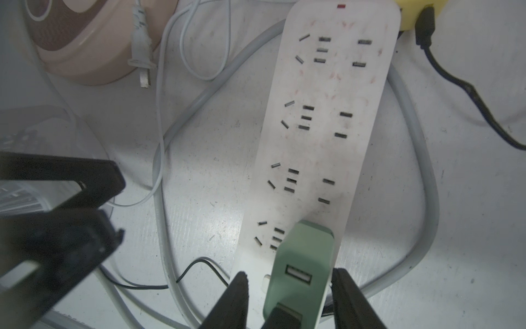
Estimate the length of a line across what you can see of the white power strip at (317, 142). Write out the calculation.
Actual size ≈ 7.0 cm
Opposite edges: (261, 130), (365, 154)
Apparent size = √((365 − 261)² + (154 − 130)²) = 107 px
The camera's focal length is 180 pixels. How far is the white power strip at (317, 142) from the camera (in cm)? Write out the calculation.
Distance from the camera = focal length × actual size / apparent size = 180 × 7.0 / 107 = 11.8 cm
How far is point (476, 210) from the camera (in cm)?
13.8
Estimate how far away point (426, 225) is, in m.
0.14
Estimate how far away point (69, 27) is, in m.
0.17
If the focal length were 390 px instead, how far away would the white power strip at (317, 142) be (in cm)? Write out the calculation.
Distance from the camera = focal length × actual size / apparent size = 390 × 7.0 / 107 = 25.5 cm
